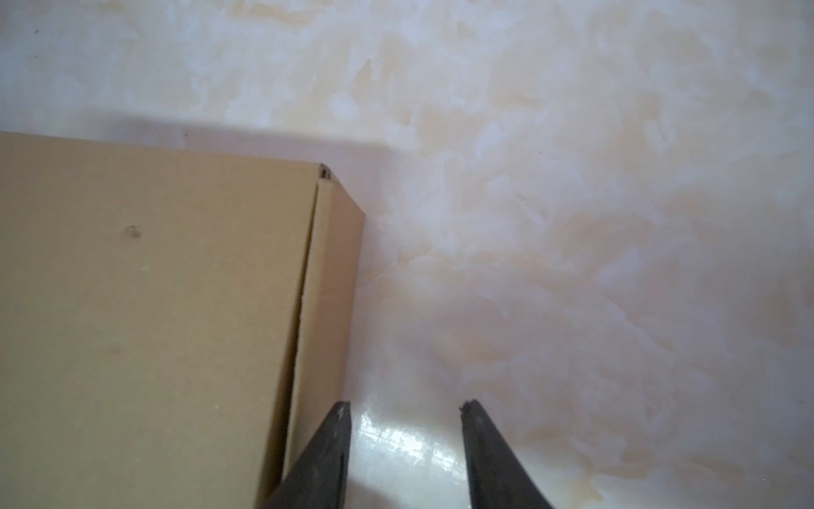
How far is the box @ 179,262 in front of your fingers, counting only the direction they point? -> 0.9 in forward.
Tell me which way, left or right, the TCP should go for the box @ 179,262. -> From what I can see, left.
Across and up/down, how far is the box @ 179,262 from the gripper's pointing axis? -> It's 2.9 in left and 1.7 in up.
